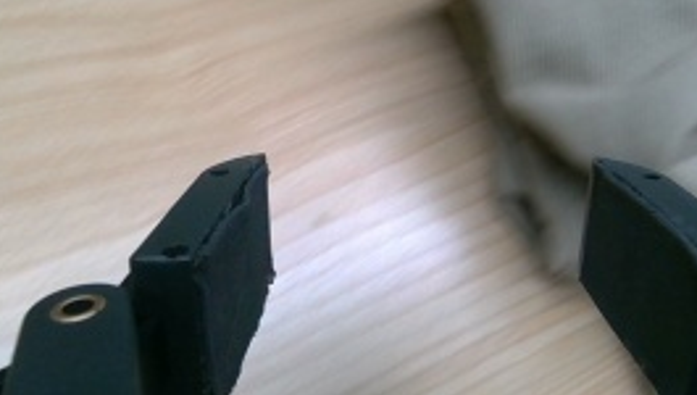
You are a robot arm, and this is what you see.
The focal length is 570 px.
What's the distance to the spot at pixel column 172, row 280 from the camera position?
2.8 in, roughly.
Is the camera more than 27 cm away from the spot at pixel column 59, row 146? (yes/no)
No
